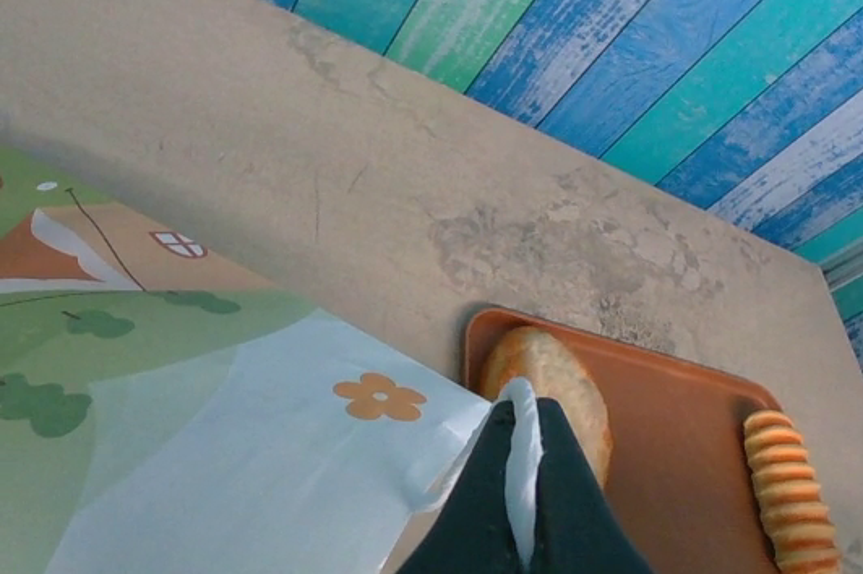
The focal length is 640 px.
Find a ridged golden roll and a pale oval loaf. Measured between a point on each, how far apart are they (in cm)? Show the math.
Ridged golden roll: pixel (795, 514), depth ≈ 53.3 cm
Pale oval loaf: pixel (531, 352), depth ≈ 44.7 cm
Offset across the image ≈ 27.6 cm
Depth offset = 53.3 - 44.7 = 8.6 cm
Distance = sqrt(offset across the image^2 + depth offset^2) = sqrt(27.6^2 + 8.6^2) = 28.9 cm
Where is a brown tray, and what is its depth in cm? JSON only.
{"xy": [678, 493], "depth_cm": 51.6}
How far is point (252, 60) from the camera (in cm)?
51.4
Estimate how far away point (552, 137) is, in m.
0.74
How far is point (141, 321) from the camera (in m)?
0.26
